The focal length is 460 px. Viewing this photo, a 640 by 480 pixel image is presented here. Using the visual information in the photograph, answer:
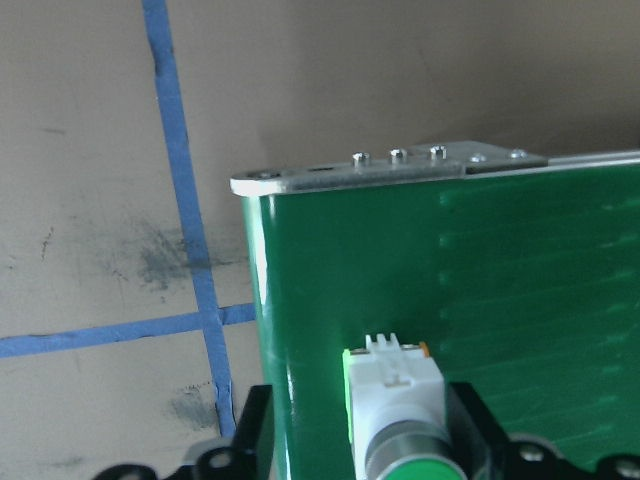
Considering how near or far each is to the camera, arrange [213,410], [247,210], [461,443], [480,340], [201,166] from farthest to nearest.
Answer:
[213,410] → [201,166] → [480,340] → [247,210] → [461,443]

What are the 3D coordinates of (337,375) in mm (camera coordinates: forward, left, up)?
(179, -5, -54)

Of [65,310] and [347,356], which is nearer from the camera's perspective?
[347,356]

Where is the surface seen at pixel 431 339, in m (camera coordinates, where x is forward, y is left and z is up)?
(0.182, -0.042, -0.040)

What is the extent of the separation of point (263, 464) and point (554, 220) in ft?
0.439

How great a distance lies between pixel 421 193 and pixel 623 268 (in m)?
0.093

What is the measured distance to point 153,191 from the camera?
8.70 inches

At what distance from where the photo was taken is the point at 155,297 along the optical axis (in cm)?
23.6

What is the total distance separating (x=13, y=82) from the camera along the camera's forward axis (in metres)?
0.201

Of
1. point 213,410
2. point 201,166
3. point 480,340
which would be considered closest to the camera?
point 480,340

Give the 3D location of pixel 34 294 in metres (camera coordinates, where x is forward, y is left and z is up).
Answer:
(0.228, 0.144, -0.028)

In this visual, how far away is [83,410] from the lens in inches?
9.79

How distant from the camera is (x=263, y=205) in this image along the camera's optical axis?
0.157 meters

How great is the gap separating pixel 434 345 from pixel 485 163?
0.239 ft

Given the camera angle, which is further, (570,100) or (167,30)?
(570,100)

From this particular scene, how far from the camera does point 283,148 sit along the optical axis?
22.3cm

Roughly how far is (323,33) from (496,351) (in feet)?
0.517

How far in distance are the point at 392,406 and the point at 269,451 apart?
40 mm

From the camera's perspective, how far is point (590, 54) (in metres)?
0.228

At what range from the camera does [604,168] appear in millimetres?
171

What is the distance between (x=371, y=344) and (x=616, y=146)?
0.176 metres

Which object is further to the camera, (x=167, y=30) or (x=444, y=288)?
(x=167, y=30)

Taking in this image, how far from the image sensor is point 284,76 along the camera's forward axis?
21.4 centimetres
